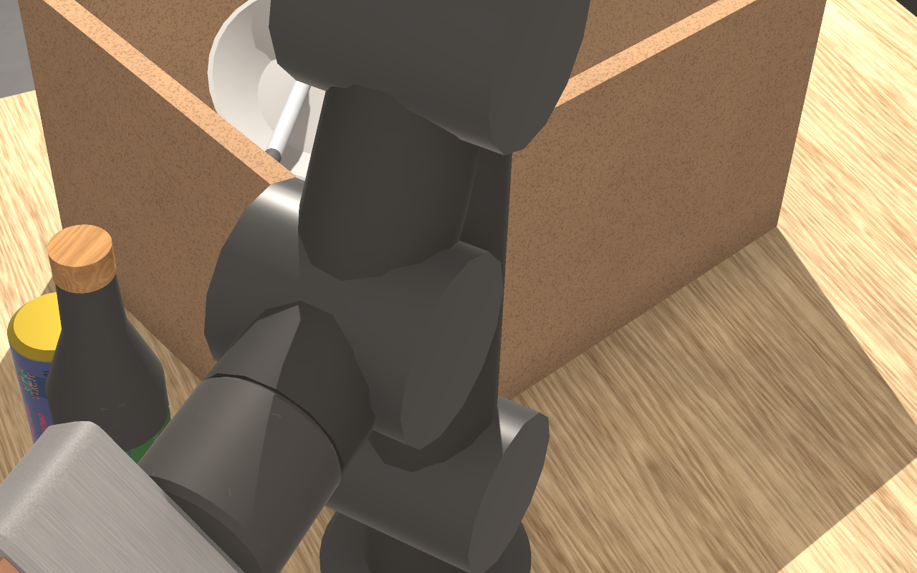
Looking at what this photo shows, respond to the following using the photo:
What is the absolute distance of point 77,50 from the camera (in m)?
0.898

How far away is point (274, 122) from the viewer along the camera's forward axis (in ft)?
3.185

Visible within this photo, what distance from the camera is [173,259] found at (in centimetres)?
93.0

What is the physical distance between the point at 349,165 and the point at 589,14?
1.875 feet

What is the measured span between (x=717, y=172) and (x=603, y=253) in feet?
0.343

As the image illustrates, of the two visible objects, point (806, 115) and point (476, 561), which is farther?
point (806, 115)

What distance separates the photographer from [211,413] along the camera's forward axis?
1.949 feet

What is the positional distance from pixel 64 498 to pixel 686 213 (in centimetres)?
55.8

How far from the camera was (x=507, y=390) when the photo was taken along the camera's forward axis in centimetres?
97.2

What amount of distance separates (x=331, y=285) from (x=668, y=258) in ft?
1.451

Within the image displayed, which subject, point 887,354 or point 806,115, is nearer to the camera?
point 887,354

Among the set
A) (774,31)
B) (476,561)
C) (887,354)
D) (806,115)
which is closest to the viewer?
(476,561)

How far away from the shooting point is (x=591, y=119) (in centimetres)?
87.2

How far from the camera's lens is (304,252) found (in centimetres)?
63.5

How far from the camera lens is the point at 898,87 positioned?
1241mm

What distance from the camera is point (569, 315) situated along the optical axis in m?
0.975

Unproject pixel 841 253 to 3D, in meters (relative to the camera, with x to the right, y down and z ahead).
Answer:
(0.269, -0.023, 1.093)

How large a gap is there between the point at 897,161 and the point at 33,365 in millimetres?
670

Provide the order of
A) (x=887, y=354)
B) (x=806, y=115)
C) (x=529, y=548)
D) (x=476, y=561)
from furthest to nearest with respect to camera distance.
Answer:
(x=806, y=115)
(x=887, y=354)
(x=529, y=548)
(x=476, y=561)

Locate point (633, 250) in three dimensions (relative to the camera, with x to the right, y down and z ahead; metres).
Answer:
(0.111, -0.023, 0.986)

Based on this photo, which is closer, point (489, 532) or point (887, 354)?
point (489, 532)

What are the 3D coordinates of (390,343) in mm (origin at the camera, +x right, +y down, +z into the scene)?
(-27, 23, 615)

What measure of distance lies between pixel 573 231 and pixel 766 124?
180mm
